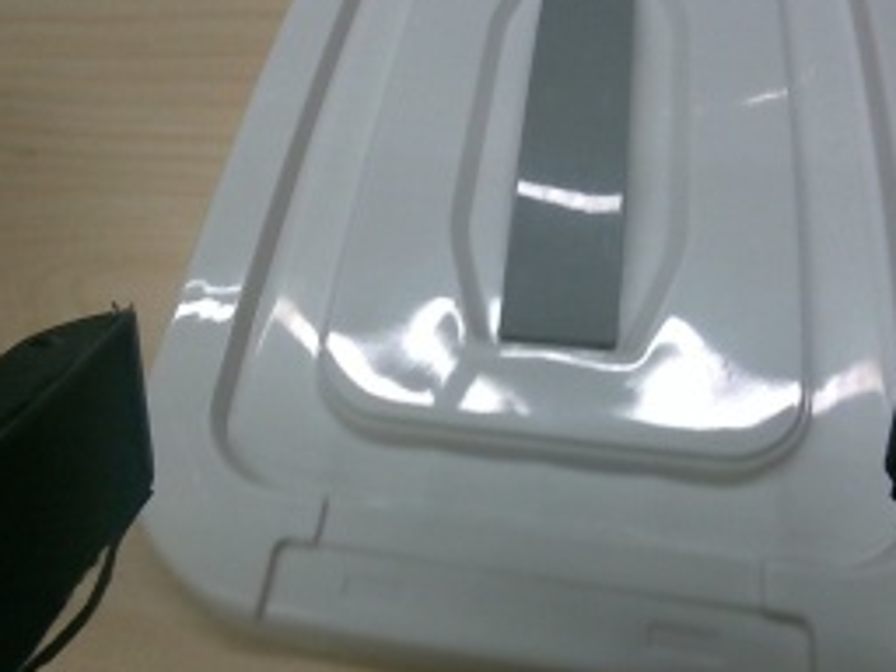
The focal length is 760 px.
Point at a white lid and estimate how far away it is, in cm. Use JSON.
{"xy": [589, 516], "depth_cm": 14.3}
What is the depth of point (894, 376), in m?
0.146
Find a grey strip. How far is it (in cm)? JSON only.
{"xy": [565, 264], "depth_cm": 16.6}
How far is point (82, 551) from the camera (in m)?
0.070
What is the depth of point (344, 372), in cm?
16.0
